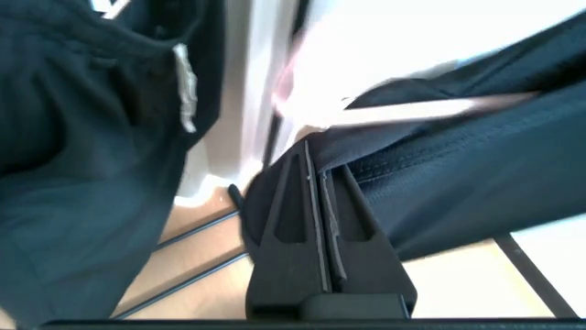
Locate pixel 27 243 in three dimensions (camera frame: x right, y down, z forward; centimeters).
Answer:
(-22.7, 6.8, 25.4)

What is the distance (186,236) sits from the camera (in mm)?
1154

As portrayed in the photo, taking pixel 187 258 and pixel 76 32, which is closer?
pixel 76 32

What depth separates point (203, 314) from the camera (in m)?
1.032

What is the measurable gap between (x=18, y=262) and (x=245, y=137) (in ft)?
2.391

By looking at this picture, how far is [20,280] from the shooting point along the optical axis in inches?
10.44

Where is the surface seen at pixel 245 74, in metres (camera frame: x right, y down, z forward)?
(-0.108, -0.218, 0.717)

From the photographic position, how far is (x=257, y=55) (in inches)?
26.73

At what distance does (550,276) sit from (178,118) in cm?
153.6

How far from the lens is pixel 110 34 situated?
0.668 feet

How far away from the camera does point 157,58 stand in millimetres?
267

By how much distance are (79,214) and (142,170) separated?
8.4 centimetres

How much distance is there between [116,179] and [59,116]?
108 mm

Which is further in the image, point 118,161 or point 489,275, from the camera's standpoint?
point 489,275

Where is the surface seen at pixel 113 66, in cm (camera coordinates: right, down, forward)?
(-14.3, -8.0, 23.8)

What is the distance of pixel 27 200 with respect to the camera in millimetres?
238

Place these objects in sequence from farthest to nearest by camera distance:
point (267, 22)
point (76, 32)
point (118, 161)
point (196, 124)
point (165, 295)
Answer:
point (165, 295)
point (267, 22)
point (196, 124)
point (118, 161)
point (76, 32)

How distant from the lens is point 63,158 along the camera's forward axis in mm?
231

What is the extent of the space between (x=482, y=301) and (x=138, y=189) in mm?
1420

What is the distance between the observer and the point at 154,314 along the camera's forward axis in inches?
39.51

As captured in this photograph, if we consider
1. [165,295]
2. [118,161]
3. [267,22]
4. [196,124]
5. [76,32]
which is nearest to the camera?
[76,32]

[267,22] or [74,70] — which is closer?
[74,70]

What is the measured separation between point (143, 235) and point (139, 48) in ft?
0.886
